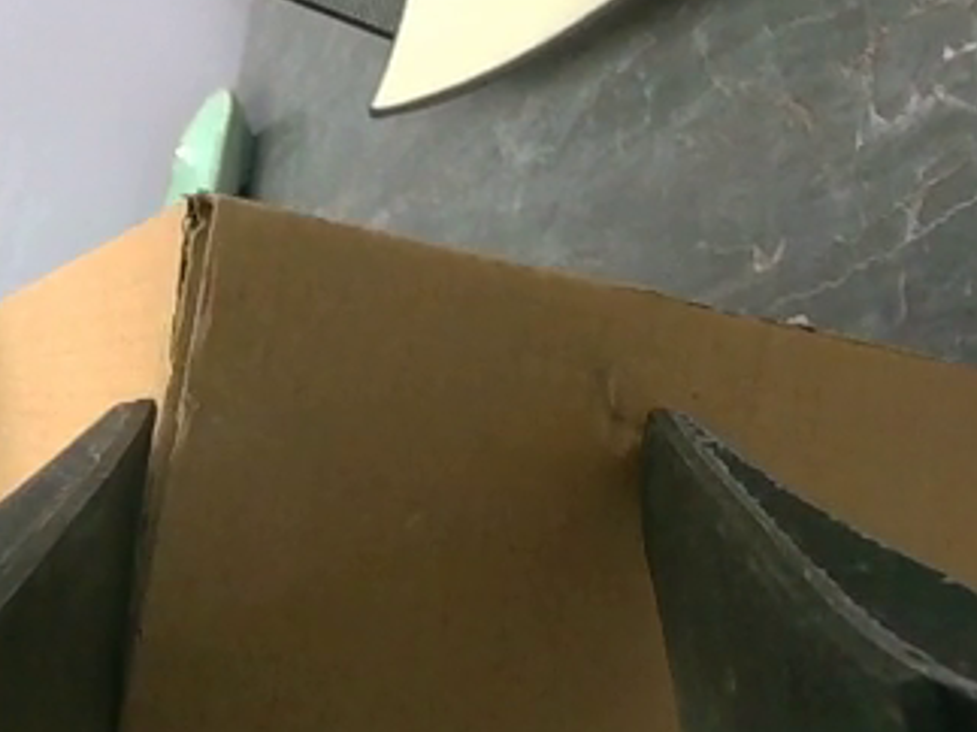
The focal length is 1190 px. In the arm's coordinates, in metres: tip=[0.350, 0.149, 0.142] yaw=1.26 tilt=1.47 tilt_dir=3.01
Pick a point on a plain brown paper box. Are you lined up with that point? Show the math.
Plain brown paper box: pixel (400, 600)
Spot straight below the gripper: (418, 434)
Offset right in the picture ≈ 0.011 m
Offset up in the picture ≈ -0.023 m
Picture right, in the arm's axes = (cos(yaw), sin(yaw)) = (cos(1.26), sin(1.26)) = (0.306, 0.952)
Picture up, in the arm's axes = (-sin(yaw), cos(yaw)) = (-0.952, 0.306)
Move = offset right × picture right + offset up × picture up = 0.011 × (0.306, 0.952) + (-0.023) × (-0.952, 0.306) = (0.025, 0.003) m
Goal = tip + move = (0.350, 0.149) + (0.025, 0.003) = (0.375, 0.152) m
Length of the move = √(0.025² + 0.003²) = 0.025 m
Lined up (within 0.02 m)? 0.025 ≥ 0.02, so no
